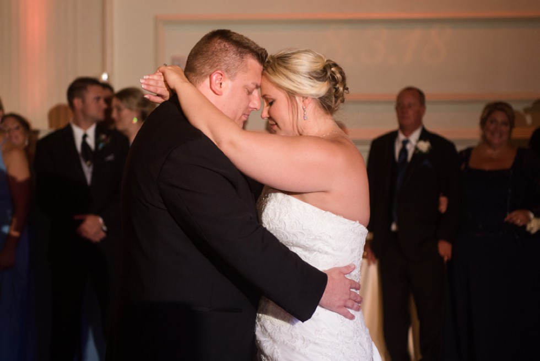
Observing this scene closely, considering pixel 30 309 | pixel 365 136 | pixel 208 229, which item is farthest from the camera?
pixel 365 136

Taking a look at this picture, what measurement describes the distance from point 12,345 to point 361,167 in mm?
3386

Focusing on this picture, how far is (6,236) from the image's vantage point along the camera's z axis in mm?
4676

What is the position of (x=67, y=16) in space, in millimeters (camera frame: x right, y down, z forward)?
(-2057, -1666, 6387)

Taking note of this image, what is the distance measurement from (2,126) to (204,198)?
4.16 meters

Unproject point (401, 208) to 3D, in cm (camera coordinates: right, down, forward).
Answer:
(106, 23, 508)

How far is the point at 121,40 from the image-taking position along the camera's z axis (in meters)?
6.45

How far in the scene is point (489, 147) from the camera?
17.6ft

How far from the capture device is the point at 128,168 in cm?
234

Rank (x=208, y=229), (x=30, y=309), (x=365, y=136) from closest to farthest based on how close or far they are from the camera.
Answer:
(x=208, y=229) < (x=30, y=309) < (x=365, y=136)

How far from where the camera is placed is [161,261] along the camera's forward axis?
2.19 meters

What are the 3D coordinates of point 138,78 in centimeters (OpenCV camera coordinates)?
(-135, -104, 644)

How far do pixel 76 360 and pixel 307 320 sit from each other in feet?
10.8

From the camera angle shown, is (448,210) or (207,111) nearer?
(207,111)

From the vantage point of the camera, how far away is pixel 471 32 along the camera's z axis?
20.7 feet

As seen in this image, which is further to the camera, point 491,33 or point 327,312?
point 491,33

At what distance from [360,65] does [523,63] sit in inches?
64.4

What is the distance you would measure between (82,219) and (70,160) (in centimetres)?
46

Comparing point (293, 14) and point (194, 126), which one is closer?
point (194, 126)

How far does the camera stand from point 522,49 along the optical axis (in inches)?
249

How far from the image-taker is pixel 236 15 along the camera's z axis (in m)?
6.28

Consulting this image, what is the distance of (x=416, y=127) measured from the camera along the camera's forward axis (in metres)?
5.34

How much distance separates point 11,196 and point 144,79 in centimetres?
265
